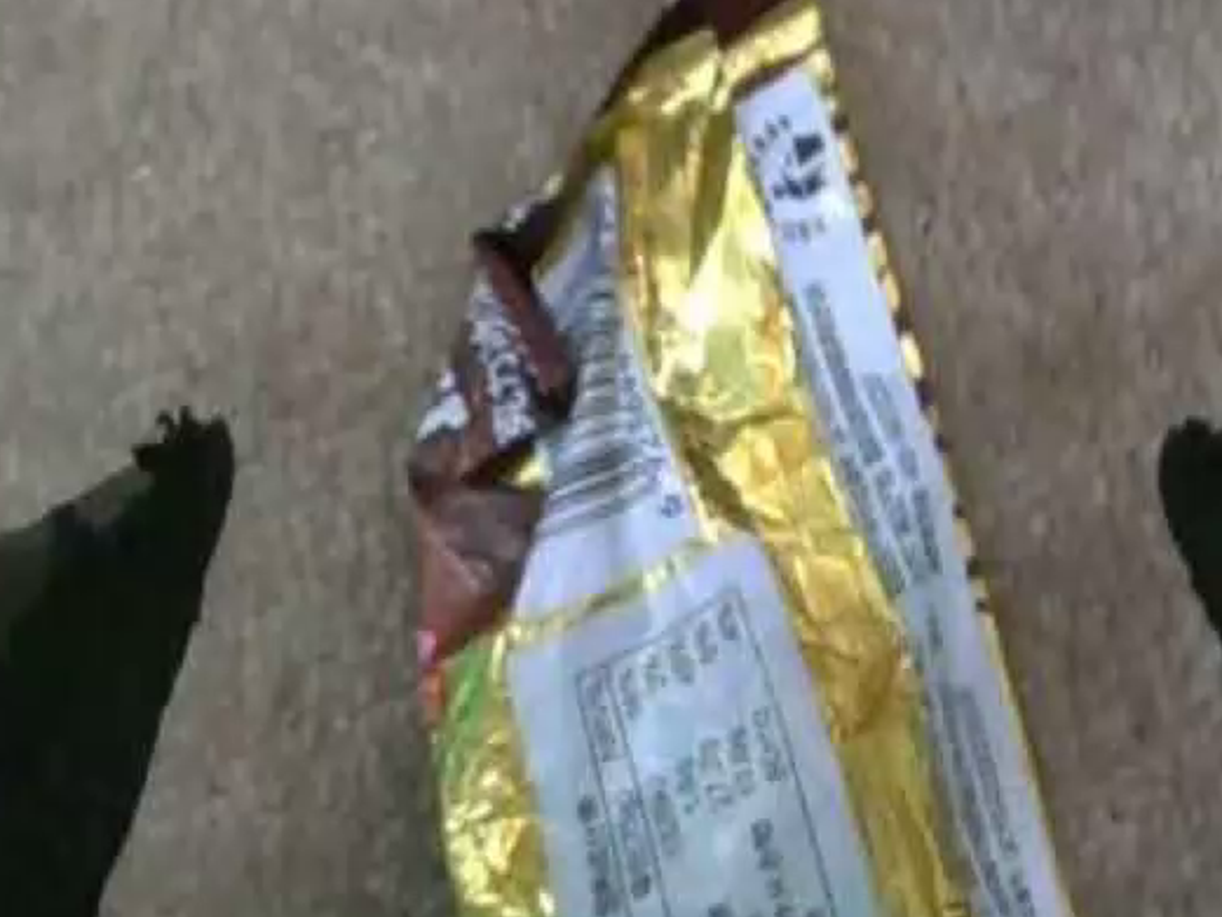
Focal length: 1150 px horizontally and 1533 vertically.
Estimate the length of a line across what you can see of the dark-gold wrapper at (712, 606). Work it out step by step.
True span ≈ 7.1 cm
Edge pixels: (423, 675), (971, 545)
Apparent span = √((971 - 423)² + (675 - 545)²) = 563 px
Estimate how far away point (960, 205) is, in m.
0.154
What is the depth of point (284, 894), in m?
0.149
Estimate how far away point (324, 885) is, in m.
0.149
